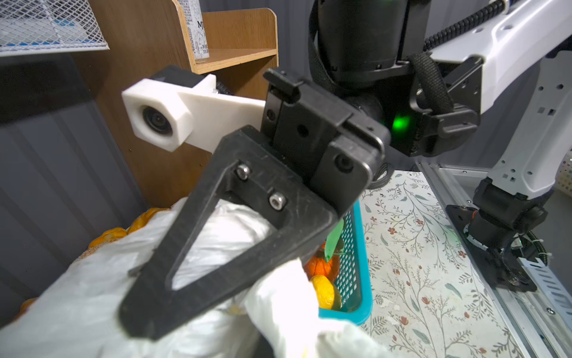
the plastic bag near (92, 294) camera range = 7 cm
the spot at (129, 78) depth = 33 cm
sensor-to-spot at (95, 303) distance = 6 cm
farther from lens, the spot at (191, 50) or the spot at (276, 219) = the spot at (191, 50)
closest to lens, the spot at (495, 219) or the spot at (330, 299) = the spot at (330, 299)
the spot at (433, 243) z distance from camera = 43 cm
